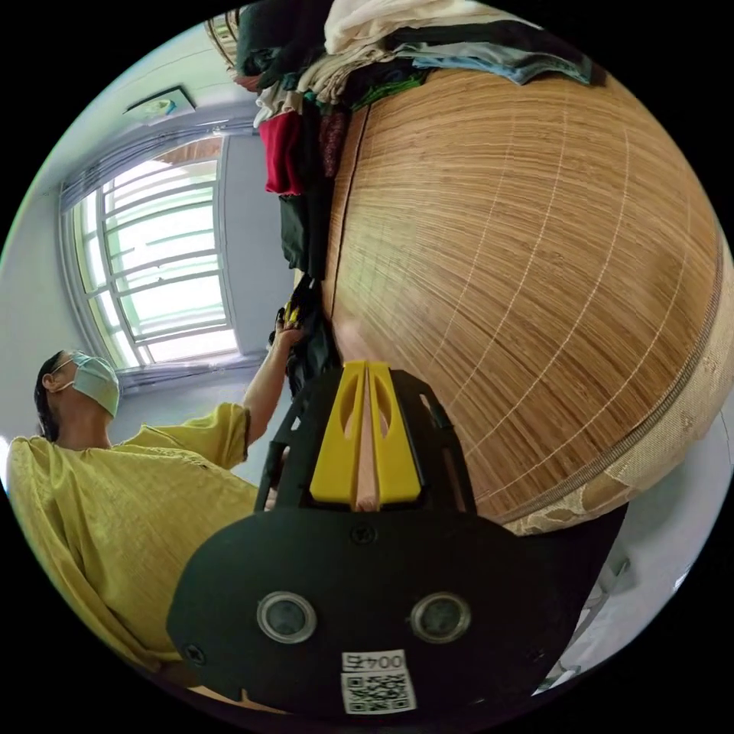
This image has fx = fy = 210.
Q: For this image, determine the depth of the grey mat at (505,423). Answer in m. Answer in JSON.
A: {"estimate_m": null}
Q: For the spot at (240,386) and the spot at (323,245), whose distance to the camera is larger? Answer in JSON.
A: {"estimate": "spot at (240,386)"}
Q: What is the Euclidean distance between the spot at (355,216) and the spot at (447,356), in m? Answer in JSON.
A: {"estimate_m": 0.359}
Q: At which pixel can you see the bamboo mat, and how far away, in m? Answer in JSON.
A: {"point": [535, 267], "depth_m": 0.126}
